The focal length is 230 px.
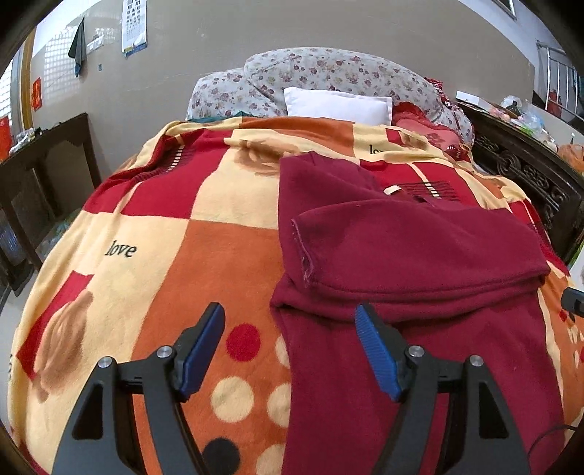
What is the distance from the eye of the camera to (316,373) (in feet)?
0.456

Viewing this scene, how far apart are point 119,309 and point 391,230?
25.9 centimetres

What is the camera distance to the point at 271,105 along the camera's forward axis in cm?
71.3

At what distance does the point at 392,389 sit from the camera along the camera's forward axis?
0.198ft

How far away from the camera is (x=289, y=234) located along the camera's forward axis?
0.201 meters

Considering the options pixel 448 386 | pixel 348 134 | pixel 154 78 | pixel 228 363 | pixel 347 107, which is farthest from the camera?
pixel 154 78

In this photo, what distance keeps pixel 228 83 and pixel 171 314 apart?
869 mm

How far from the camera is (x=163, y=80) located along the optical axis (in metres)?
0.821

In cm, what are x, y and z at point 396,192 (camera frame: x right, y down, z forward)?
(15.2, -7.7, 29.2)

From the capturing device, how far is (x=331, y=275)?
175mm

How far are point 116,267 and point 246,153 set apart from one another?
0.247 metres

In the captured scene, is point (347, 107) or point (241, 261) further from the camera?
point (347, 107)

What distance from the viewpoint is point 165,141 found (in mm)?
366

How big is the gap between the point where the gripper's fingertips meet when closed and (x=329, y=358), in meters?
0.055

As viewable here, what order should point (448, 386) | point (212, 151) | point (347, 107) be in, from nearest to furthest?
point (448, 386)
point (212, 151)
point (347, 107)

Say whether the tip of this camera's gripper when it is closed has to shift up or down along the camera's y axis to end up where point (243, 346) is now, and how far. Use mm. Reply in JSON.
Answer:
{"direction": "down", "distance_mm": 43}

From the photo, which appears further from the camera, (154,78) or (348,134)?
(154,78)

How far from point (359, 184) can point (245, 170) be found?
15.3 centimetres

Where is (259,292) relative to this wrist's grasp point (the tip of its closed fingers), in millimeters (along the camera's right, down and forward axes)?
(-27, 5, 63)

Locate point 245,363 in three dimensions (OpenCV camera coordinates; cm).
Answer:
(-3.4, 8.9, 15.2)

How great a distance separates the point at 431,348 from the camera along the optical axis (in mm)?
147

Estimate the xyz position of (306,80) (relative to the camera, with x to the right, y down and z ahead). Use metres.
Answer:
(0.056, -0.625, 0.680)

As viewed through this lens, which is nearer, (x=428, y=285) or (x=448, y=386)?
(x=448, y=386)

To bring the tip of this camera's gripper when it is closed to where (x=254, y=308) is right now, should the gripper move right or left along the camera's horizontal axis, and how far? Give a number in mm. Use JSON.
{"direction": "left", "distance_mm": 31}

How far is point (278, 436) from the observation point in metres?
0.114

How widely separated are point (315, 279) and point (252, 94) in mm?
813

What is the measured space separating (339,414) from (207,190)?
260mm
